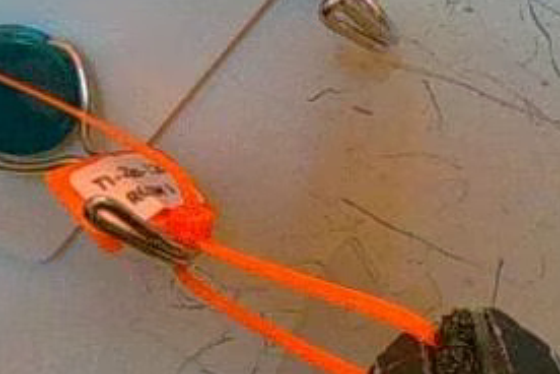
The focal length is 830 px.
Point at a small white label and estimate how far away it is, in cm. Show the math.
Location: (124, 177)
Endpoints: (81, 167), (182, 199)
Size in pixels = √((182 - 81)² + (199 - 167)²) = 106 px
Real size ≈ 1.4 cm
Distance = focal length × real size / size in pixels = 830 × 1.4 / 106 = 11.0 cm
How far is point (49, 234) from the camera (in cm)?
12.3
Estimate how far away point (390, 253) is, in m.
0.133
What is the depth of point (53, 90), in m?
0.115
